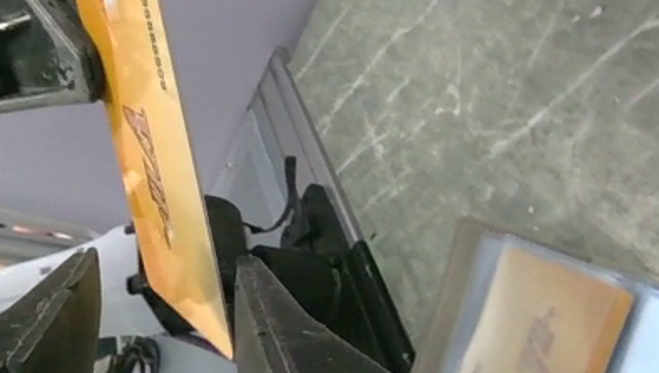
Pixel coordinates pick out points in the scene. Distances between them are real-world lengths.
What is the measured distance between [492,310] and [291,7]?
1.429 feet

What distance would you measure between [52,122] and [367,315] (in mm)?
406

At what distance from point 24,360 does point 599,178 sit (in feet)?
1.060

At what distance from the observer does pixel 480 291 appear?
1.166 ft

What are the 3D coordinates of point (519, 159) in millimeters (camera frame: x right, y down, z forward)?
(97, -14, 410)

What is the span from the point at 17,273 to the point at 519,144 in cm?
33.1

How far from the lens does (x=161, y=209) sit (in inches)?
6.35

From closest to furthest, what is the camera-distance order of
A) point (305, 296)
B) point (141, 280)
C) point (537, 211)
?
point (537, 211), point (141, 280), point (305, 296)

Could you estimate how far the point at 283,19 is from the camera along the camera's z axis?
71.3 cm

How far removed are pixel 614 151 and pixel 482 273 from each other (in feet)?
0.266

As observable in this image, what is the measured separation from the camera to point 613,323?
12.83 inches

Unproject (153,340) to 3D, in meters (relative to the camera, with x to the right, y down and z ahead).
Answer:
(-0.232, 0.201, 0.925)

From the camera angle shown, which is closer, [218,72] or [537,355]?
[537,355]

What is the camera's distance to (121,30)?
153mm

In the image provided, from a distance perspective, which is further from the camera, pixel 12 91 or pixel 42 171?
pixel 42 171

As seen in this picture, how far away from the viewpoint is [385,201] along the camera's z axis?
51.7cm

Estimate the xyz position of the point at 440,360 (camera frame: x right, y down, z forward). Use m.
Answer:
(0.051, 0.083, 0.365)

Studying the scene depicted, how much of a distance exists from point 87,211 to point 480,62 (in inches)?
20.09

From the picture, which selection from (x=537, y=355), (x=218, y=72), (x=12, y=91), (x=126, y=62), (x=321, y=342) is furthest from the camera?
(x=218, y=72)

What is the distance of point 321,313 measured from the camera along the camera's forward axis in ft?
1.668

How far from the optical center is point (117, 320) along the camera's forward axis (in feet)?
1.499

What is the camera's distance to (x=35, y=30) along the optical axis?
0.189 meters

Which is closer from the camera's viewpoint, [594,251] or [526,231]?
[594,251]
